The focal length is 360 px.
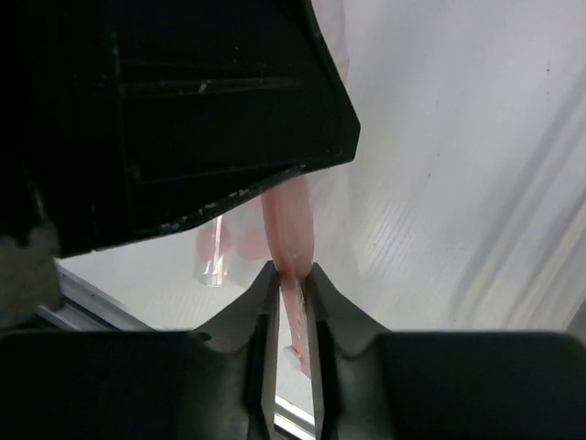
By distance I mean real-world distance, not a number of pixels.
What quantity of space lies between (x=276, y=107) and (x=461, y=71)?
9.10 inches

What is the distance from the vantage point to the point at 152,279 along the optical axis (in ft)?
1.00

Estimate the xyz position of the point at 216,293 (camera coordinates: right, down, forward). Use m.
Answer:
(-0.067, 0.058, 0.298)

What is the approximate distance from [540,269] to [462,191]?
0.08 metres

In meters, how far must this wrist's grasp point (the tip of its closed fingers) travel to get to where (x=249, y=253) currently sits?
0.14

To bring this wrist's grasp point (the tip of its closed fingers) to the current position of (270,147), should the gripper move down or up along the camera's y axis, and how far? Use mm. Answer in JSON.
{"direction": "up", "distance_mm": 38}

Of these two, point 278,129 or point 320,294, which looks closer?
point 278,129

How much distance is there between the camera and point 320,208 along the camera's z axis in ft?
0.92

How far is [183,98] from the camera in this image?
2.56 inches

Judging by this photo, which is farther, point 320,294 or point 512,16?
point 512,16

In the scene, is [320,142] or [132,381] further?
[320,142]

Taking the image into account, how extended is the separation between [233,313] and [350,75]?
0.23m

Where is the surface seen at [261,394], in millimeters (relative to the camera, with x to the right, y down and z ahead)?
(-7, 33, 70)

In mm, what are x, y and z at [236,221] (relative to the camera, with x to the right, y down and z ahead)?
(-48, -2, 289)

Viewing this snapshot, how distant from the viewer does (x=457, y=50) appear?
25.7 centimetres

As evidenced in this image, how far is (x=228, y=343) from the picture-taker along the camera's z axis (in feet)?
0.23

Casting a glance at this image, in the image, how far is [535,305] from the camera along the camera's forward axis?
0.26 m

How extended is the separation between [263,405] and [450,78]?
26.3 centimetres

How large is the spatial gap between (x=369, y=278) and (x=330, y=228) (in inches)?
1.93

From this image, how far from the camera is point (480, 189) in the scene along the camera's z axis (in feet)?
0.86

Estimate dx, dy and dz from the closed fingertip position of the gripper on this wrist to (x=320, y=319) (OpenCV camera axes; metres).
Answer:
(0.008, 0.004, -0.061)

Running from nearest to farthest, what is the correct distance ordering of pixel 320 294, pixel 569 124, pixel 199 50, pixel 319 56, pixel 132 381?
pixel 132 381 < pixel 199 50 < pixel 319 56 < pixel 320 294 < pixel 569 124

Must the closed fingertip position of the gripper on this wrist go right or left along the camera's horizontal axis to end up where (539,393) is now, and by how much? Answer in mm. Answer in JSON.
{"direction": "right", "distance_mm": 23}

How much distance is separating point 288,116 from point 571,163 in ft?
0.85

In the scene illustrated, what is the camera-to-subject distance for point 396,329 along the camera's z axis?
10.94 inches

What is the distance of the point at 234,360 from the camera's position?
4.5 centimetres

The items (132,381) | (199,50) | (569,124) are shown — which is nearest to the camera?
(132,381)
